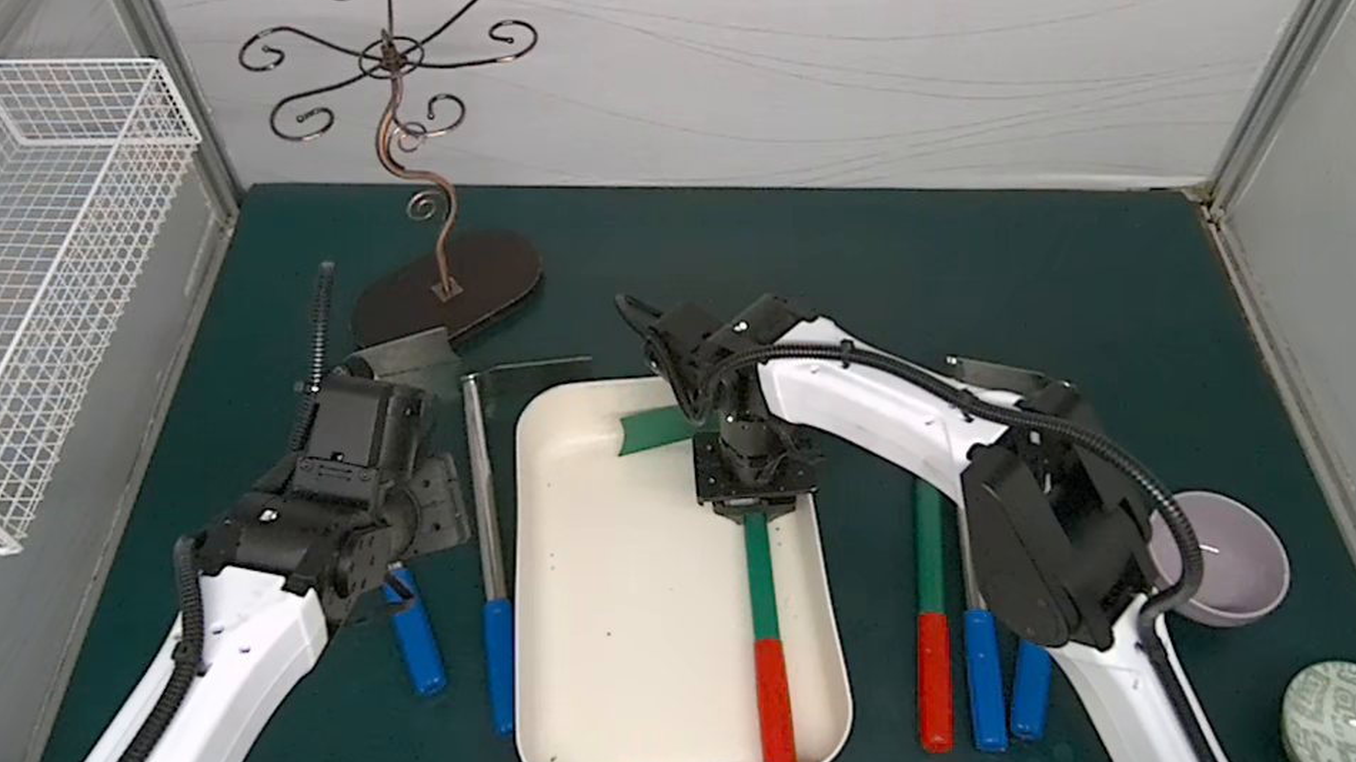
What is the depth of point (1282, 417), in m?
1.064
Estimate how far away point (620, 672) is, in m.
0.881
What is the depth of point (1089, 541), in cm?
59.9
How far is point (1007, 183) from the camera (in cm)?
124.7
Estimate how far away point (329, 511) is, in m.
0.579
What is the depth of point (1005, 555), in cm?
57.6
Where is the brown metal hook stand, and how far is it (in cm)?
(453, 288), 112.1 cm
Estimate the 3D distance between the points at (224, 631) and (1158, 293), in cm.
112.1
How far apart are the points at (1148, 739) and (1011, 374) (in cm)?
48.8
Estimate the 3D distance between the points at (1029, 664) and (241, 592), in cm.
63.0
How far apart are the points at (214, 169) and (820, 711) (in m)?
0.884
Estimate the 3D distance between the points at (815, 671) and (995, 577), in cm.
32.7
